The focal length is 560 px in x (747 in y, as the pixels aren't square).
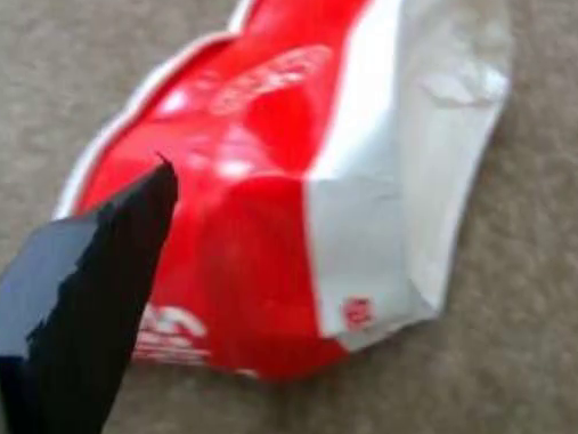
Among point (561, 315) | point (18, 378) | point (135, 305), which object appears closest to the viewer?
point (18, 378)

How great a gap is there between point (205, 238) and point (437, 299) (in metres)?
0.07

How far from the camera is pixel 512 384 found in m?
0.15

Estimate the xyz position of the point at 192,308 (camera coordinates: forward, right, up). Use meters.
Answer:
(0.146, -0.025, -0.018)

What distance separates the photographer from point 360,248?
13.5 cm

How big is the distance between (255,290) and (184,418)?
37 mm

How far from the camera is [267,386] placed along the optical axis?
0.16 m

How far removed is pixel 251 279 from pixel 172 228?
0.89 inches

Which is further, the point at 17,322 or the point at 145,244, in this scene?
the point at 145,244

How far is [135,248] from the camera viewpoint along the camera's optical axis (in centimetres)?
11.6

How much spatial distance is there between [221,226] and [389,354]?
2.24 inches

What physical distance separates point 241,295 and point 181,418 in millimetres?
35

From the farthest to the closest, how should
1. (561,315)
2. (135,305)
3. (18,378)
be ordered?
(561,315)
(135,305)
(18,378)

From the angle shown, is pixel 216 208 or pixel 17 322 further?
pixel 216 208

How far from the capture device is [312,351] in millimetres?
144

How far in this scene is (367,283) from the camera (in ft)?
0.45

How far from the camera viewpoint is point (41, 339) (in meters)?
0.08

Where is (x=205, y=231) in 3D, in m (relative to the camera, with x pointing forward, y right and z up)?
(0.140, -0.020, -0.003)

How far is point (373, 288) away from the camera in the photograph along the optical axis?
13.8cm

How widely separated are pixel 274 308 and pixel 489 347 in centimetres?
6.3

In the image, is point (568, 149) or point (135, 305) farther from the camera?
point (568, 149)

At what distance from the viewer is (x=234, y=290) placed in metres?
0.14

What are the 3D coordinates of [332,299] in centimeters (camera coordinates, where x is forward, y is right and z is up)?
(13.9, 1.1, -1.5)
